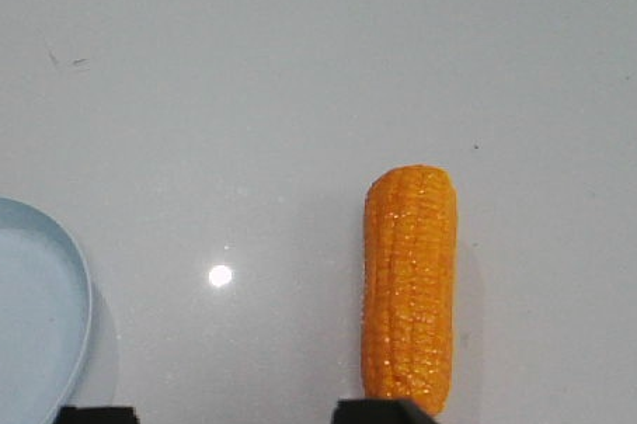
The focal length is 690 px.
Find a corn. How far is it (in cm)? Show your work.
Location: (410, 205)
Opposite edges: (364, 288), (451, 290)
Size in the image = sqrt((451 - 364)**2 + (290 - 288)**2) = 87 px
Actual size ~ 3.8 cm
Depth = focal length * actual size / size in the image = 690 * 3.8 / 87 = 30.1 cm
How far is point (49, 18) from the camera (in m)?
0.528
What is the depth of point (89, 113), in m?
0.466
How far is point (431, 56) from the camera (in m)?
0.428
